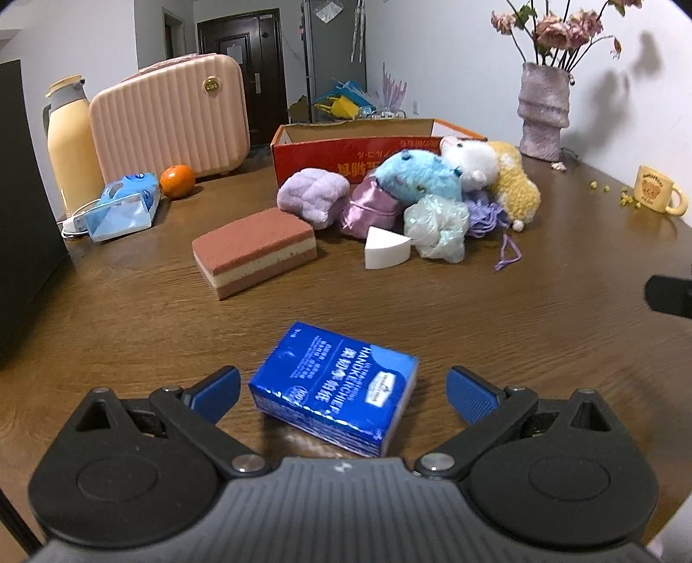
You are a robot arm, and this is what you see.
Judge whether point (179, 293) lies more than 50 cm away from the camera. (yes/no)
No
Would point (351, 486) be farther from the viewpoint than point (155, 194)? (yes/no)
No
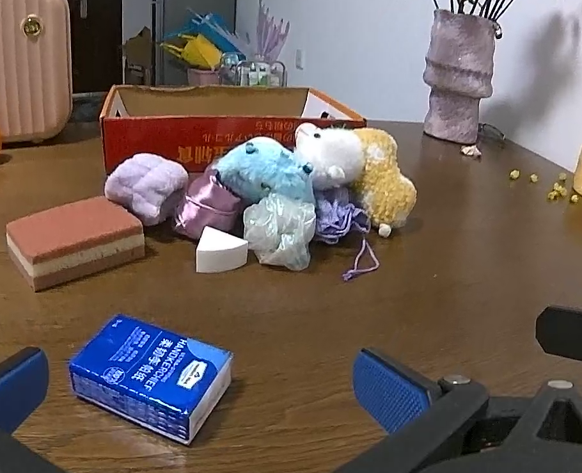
Judge whether point (415, 384) lies more than 20 cm away from the camera. (yes/no)
No
Would point (62, 37) be farther from the viewpoint than point (117, 385)? (yes/no)
Yes
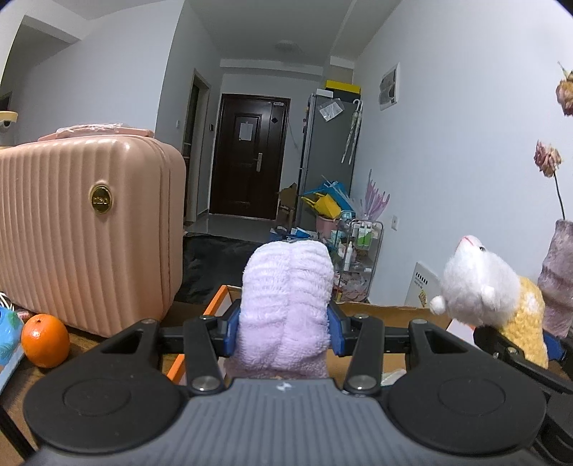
Judge whether point (237, 132) lies more than 1000 cm away from the camera. (yes/no)
No
Would point (273, 117) be farther from the viewpoint than point (491, 118)? (yes/no)
Yes
